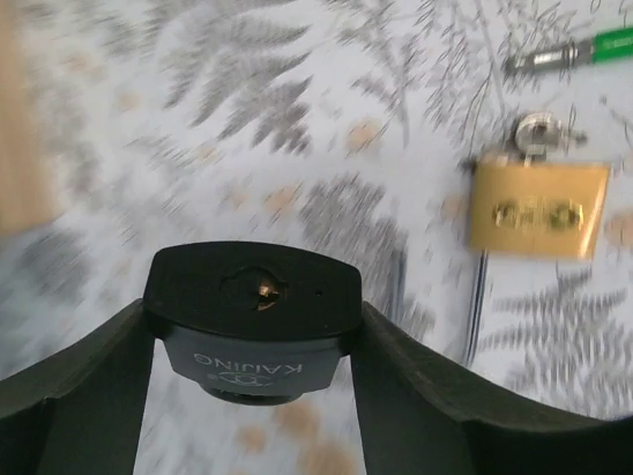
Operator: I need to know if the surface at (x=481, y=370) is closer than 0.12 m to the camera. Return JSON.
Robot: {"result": false}
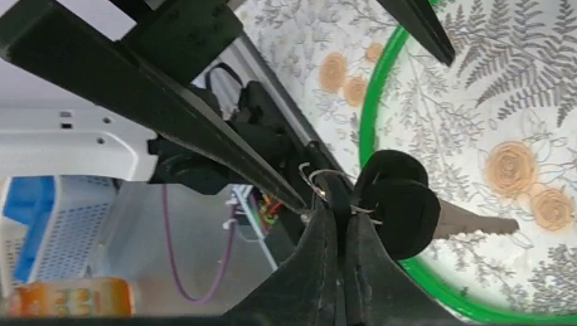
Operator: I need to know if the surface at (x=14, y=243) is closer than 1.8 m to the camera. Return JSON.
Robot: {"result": true}
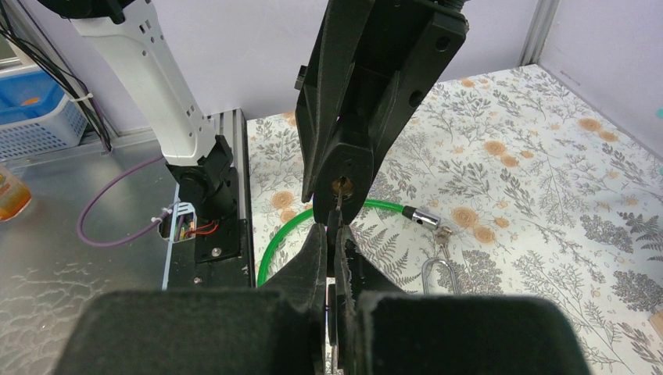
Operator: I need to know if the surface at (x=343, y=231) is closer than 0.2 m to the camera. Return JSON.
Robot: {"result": true}
